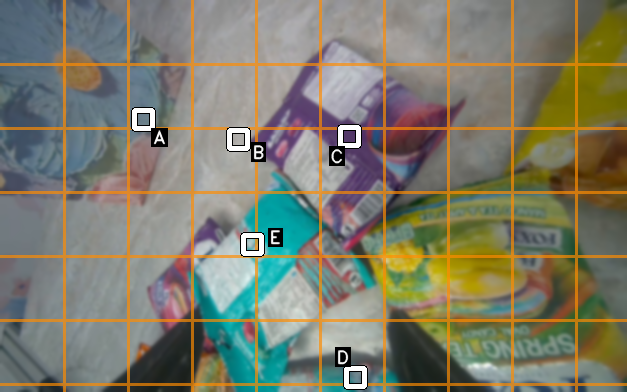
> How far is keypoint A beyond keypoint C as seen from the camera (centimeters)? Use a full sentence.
The difference in camera distance, keypoint A minus keypoint C, is 12.1 cm.
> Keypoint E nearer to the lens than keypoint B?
Yes.
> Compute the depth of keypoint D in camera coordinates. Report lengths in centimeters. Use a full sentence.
From the lens, keypoint D is about 18.2 cm away.
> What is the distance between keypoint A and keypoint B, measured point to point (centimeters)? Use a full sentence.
Between keypoint A and keypoint B, the distance is 14.6 cm.
